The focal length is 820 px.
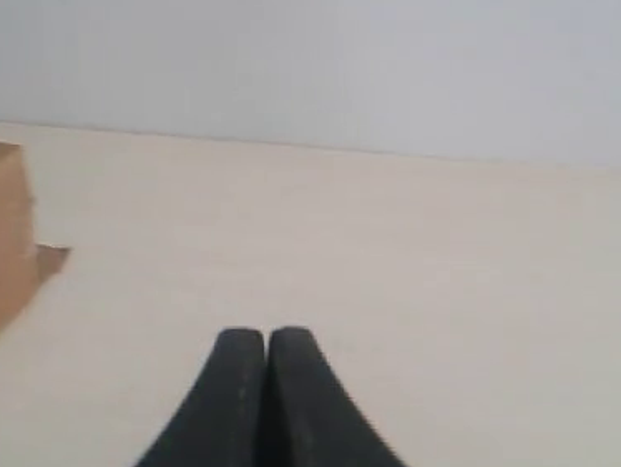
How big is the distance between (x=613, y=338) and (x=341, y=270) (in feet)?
0.555

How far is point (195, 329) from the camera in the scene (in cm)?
49.4

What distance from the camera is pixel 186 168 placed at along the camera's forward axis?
0.686 m

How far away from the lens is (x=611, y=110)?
0.671 m

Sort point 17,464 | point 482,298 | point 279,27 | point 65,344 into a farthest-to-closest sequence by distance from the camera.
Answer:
point 279,27
point 482,298
point 65,344
point 17,464

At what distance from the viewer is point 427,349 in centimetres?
48.6

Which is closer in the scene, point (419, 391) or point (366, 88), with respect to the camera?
point (419, 391)

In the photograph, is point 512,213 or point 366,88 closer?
point 512,213

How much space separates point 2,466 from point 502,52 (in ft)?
1.558

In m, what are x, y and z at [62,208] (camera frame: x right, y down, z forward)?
(-0.191, -0.019, 0.620)

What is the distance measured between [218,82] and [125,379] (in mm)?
339

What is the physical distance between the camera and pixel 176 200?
2.085 ft

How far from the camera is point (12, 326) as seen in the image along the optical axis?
49.1 cm

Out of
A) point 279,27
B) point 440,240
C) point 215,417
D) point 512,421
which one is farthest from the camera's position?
point 279,27

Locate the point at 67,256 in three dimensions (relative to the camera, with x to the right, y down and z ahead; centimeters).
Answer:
(-16.7, 1.6, 55.9)

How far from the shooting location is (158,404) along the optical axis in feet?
1.432

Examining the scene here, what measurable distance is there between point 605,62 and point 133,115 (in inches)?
16.02

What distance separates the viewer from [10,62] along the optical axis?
2.428 feet

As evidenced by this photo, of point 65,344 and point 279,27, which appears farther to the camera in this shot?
point 279,27

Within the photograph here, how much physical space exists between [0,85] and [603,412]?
0.588 metres

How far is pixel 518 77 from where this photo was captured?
0.669m

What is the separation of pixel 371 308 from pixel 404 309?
0.067 ft

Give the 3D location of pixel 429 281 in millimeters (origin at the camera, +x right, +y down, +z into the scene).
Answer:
(77, 31, 548)
